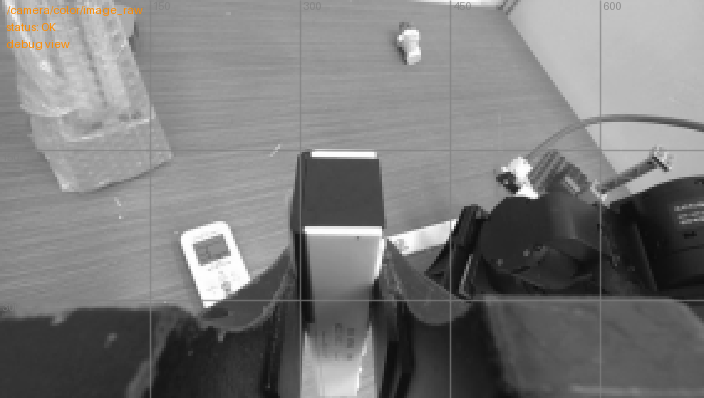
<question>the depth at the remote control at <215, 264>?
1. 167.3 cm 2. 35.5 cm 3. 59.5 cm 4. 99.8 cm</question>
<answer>2</answer>
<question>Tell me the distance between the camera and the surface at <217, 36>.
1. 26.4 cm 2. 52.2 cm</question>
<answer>2</answer>
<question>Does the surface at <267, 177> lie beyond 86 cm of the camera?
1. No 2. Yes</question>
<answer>1</answer>
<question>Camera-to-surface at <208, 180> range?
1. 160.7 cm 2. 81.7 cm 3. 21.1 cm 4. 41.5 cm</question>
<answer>4</answer>
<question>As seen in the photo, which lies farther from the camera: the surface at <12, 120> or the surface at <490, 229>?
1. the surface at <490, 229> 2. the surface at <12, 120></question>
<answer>2</answer>
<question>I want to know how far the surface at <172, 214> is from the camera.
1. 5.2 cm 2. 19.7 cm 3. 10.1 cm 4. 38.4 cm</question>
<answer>4</answer>
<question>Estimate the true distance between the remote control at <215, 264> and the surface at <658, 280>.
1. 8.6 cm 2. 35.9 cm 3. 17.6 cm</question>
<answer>2</answer>
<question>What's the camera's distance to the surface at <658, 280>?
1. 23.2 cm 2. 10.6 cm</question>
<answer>1</answer>
